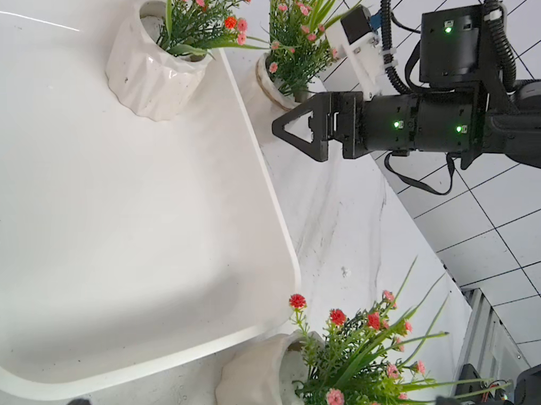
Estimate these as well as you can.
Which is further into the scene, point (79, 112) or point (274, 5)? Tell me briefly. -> Point (274, 5) is further.
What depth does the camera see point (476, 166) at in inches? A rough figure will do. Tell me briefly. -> Around 26in.
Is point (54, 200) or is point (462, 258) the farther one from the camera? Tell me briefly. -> My answer is point (462, 258).
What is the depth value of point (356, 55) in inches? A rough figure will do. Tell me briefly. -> 16in from the camera.
